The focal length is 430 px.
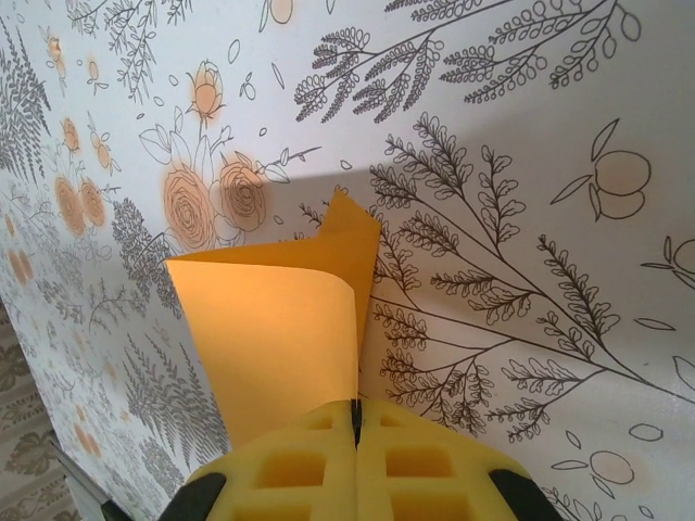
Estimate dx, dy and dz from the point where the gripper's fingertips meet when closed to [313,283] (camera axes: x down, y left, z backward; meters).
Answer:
(-0.029, 0.011, -0.017)

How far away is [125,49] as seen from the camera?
0.584ft

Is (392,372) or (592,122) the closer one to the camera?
(592,122)

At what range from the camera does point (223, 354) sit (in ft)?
0.462

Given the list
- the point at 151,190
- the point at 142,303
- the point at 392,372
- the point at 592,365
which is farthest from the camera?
the point at 142,303

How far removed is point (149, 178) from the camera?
0.199 m

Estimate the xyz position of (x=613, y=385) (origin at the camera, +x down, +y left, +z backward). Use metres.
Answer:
(0.028, -0.059, -0.094)

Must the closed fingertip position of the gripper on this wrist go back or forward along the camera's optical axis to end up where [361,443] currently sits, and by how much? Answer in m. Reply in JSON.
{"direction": "back", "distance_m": 0.023}

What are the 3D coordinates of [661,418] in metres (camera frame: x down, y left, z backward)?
(0.034, -0.067, -0.090)

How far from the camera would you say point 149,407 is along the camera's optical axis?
11.74 inches

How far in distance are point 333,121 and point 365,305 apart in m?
0.053

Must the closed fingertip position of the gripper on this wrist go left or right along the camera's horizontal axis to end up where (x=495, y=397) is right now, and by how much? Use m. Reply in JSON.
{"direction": "right", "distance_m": 0.038}

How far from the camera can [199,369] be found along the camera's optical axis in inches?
8.93

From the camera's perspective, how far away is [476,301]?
110 millimetres

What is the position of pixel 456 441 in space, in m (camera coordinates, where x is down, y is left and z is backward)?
(0.030, -0.018, -0.070)

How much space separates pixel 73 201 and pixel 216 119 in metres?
0.175

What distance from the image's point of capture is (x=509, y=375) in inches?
4.33

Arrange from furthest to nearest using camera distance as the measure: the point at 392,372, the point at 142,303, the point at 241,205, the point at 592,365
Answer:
the point at 142,303 > the point at 241,205 > the point at 392,372 > the point at 592,365

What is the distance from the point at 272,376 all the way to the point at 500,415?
67 mm

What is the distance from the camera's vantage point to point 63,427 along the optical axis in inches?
20.68

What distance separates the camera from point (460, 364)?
11.9cm

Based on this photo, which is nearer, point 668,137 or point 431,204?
point 668,137

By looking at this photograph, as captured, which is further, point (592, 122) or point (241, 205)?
point (241, 205)

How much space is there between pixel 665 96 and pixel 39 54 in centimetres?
29.3

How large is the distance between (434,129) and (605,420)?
0.261 feet

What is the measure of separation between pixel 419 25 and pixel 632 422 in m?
0.103

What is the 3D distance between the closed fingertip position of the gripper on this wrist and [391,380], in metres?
0.046
